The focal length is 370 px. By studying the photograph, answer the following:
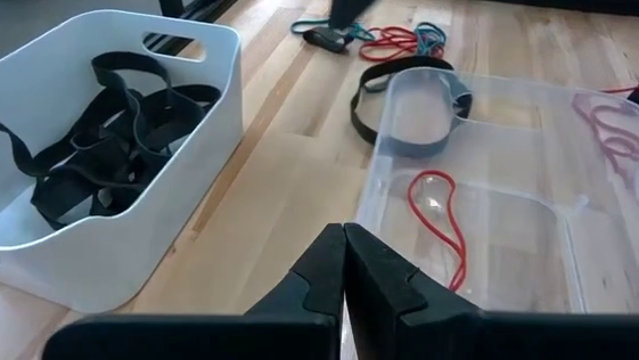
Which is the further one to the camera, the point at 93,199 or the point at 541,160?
the point at 541,160

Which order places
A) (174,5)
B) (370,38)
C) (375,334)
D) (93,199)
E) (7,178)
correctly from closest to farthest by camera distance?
1. (375,334)
2. (93,199)
3. (7,178)
4. (370,38)
5. (174,5)

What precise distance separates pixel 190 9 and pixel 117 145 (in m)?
0.294

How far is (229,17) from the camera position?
1.486ft

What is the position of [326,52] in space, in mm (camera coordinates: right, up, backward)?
(7, 136, -395)

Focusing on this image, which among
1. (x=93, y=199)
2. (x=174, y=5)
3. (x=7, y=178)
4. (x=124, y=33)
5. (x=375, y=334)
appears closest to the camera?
(x=375, y=334)

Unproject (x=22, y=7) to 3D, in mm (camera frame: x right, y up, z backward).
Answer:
(-2097, 1217, -2530)

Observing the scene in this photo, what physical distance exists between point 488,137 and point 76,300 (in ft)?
0.997

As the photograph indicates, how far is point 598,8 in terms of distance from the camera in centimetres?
45.8

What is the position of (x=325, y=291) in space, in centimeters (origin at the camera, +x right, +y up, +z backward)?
(0.1, -2.0, -6.5)

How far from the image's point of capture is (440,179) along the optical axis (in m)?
0.271

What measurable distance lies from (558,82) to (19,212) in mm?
464

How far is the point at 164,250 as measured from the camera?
0.224 metres

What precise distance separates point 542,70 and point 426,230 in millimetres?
250

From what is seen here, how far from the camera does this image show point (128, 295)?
0.203 meters

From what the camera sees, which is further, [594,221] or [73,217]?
[594,221]

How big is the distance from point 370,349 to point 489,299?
0.163 metres

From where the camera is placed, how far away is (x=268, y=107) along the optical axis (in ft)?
1.084

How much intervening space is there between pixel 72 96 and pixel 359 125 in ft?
0.741

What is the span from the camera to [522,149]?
11.55 inches

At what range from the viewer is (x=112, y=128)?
244 mm

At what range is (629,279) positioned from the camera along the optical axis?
0.218 meters

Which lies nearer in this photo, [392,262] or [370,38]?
[392,262]
